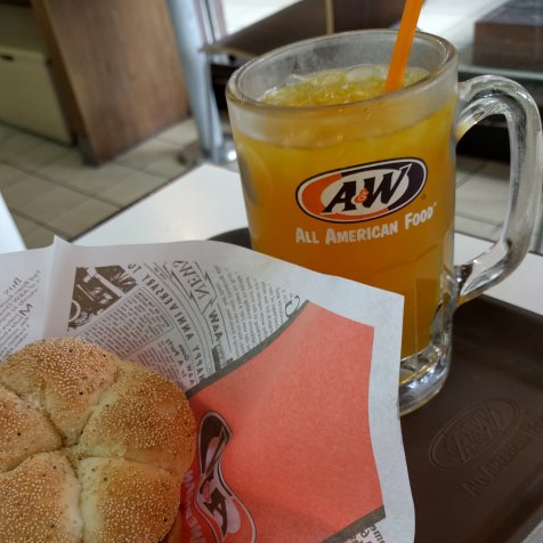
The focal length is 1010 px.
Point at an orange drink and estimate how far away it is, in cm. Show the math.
Pixel: (358, 194)
Edge pixels: (283, 87), (438, 306)
Size in the image = sqrt((438 - 283)**2 + (306 - 87)**2) = 268 px
Physical size ~ 10.4 cm
Depth = focal length * physical size / size in the image = 1010 * 10.4 / 268 = 39.2 cm
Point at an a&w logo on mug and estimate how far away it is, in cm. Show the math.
Pixel: (363, 191)
Edge pixels: (299, 204), (427, 176)
Size in the image = sqrt((427 - 299)**2 + (204 - 176)**2) = 131 px
Physical size ~ 4.9 cm
Depth = focal length * physical size / size in the image = 1010 * 4.9 / 131 = 37.8 cm
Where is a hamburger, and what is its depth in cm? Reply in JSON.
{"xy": [61, 491], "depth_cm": 38.4}
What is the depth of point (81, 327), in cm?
44.3
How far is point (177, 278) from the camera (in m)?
0.413
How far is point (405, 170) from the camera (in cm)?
37.7
